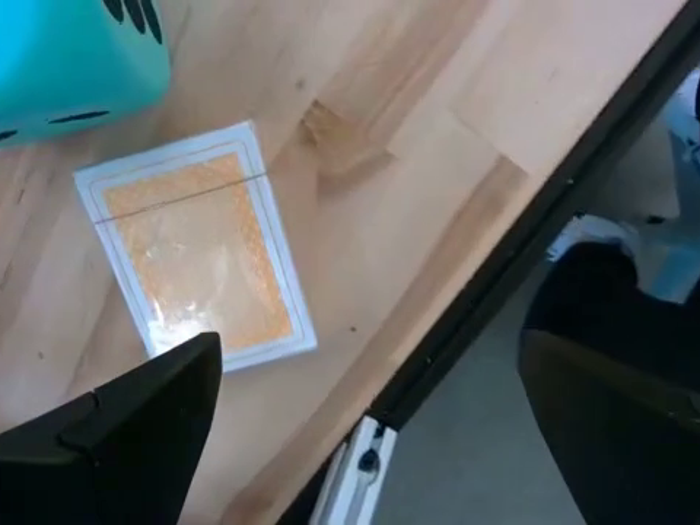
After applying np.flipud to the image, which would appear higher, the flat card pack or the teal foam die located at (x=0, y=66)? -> The flat card pack
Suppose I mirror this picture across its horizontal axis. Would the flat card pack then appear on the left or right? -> Left
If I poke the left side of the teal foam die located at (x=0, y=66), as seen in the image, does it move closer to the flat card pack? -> Yes
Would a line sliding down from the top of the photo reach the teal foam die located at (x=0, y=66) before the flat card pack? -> Yes
